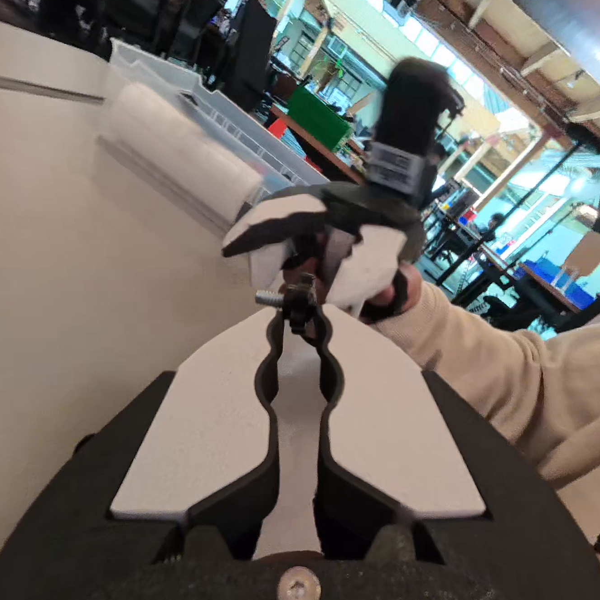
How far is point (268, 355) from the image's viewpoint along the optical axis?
9.9 centimetres

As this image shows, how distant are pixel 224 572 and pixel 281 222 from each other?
191 millimetres

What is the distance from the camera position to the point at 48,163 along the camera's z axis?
36.1cm

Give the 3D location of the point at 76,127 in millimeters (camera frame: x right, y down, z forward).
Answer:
(-262, -199, 459)

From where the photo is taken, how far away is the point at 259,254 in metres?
0.235

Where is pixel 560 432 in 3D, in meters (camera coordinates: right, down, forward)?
(0.276, 0.141, 0.368)

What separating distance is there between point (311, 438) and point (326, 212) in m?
0.170

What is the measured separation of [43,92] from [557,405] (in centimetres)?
69.5

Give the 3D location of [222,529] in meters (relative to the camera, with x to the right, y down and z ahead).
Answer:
(-0.014, 0.043, 0.064)

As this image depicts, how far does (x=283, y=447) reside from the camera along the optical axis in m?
0.255

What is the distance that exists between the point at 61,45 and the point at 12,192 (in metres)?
0.525

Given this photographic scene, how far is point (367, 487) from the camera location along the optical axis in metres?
0.063

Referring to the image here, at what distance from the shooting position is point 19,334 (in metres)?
0.207

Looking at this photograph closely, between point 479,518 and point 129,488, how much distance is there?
0.202 ft

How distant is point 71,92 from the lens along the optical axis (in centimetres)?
53.2

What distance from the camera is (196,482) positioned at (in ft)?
0.209

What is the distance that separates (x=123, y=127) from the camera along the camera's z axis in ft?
1.517
